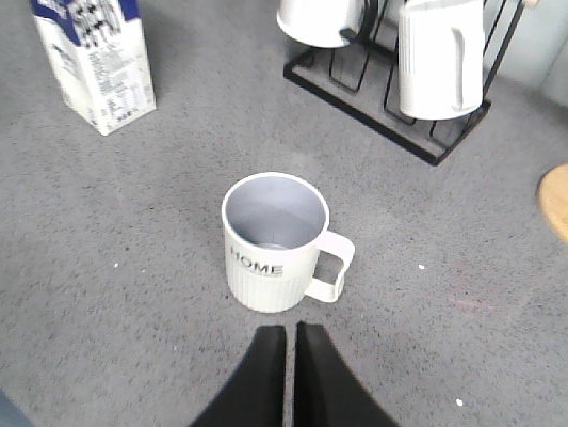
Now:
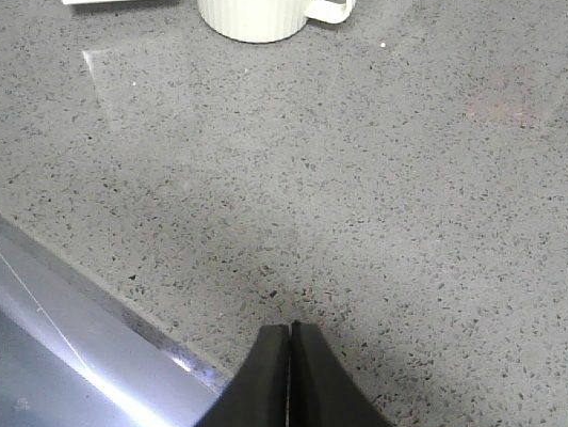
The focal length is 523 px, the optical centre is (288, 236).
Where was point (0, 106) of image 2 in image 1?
[79, 366]
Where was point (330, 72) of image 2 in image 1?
hidden
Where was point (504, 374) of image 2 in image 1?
out of view
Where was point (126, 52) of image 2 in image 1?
[171, 318]
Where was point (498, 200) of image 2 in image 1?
out of view
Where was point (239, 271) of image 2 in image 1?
out of view
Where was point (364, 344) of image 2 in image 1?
out of view
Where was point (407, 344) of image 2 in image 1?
out of view
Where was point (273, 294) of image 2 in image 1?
out of view
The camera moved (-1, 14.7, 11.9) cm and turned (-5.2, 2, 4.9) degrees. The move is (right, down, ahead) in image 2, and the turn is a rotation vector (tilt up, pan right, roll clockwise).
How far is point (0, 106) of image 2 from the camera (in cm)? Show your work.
In image 1: (79, 366)
Lens distortion: small
Without the rotation = (79, 366) rotated by (5.2, -2, -4.9) degrees = (72, 336)
Disparity in y = 336 - 106 = 230 px
Pixels from centre = 336 - 236 = 100 px
Depth = (focal length · move down - pixels from centre · move ahead) / disparity = (523 · 14.7 - 100 · 11.9) / 230 = (7688.1 - 1190) / 230 = 6498.1 / 230 = 28.3 cm
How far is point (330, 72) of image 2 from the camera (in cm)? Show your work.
In image 1: hidden, so can't triangulate
Depth ≈ 32.8 cm
